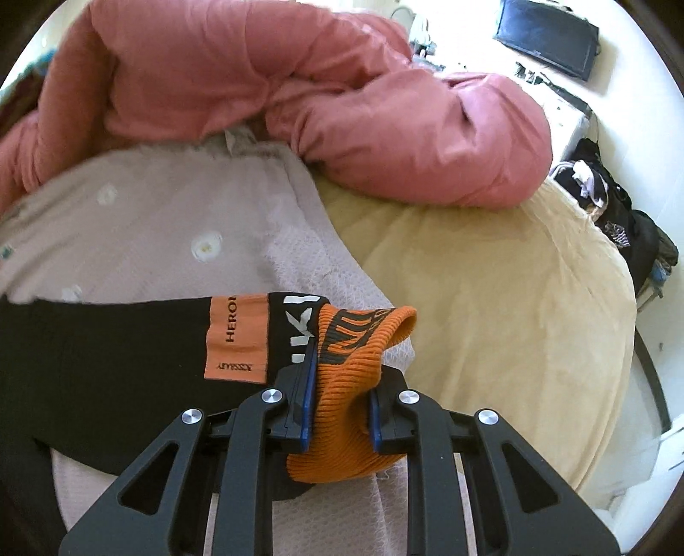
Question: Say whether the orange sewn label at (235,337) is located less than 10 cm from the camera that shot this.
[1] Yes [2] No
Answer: [2] No

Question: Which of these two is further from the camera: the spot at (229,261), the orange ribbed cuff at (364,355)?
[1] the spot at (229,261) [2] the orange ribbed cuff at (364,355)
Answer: [1] the spot at (229,261)

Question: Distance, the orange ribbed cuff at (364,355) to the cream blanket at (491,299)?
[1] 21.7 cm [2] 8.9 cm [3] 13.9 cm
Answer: [1] 21.7 cm

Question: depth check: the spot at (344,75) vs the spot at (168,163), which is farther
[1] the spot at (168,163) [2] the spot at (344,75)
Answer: [1] the spot at (168,163)

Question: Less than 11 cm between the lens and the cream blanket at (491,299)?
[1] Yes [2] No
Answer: [2] No

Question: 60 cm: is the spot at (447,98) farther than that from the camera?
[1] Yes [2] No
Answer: [2] No

